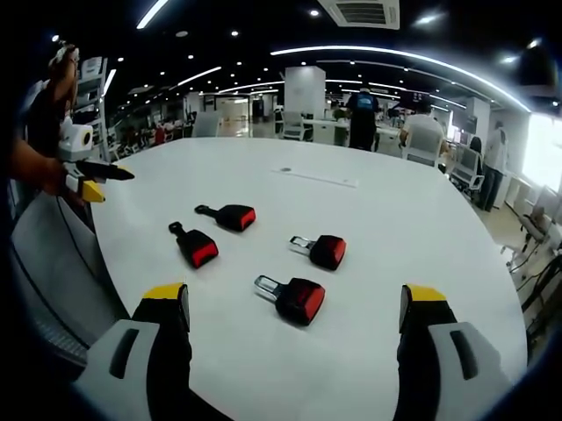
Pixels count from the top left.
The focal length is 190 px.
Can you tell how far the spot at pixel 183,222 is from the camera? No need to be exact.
Approx. 0.38 metres
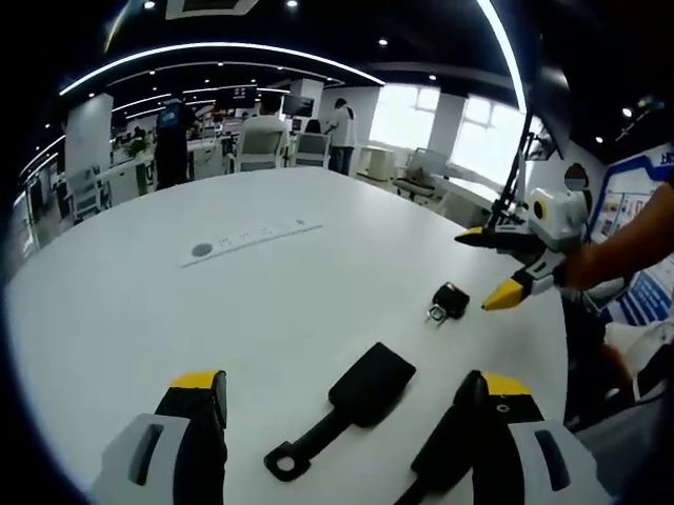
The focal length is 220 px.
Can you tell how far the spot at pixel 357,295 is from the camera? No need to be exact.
Approx. 0.31 metres
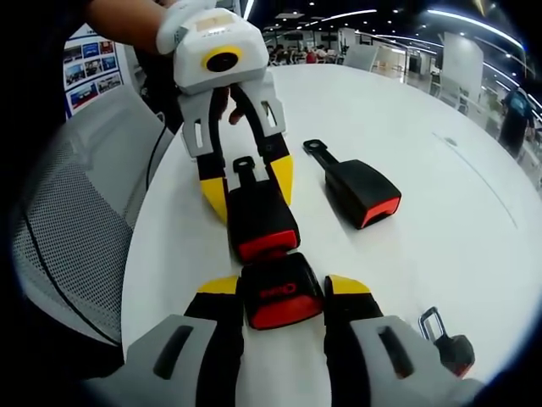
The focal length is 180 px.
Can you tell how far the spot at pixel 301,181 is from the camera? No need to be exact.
Approx. 0.20 metres
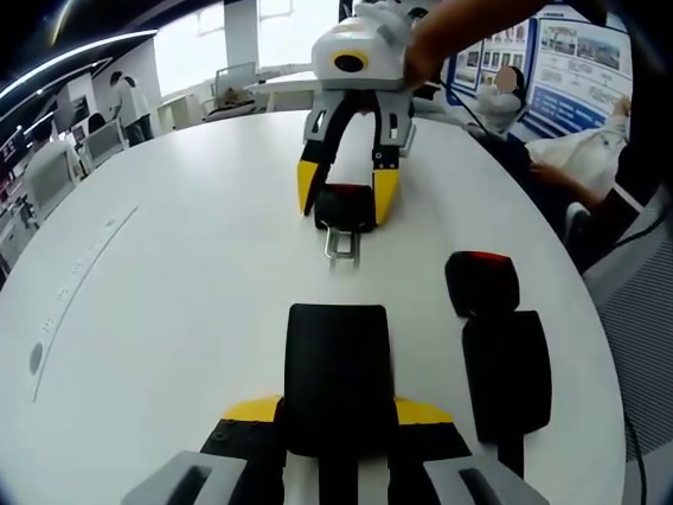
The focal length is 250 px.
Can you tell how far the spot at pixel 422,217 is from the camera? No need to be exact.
Approx. 0.24 metres
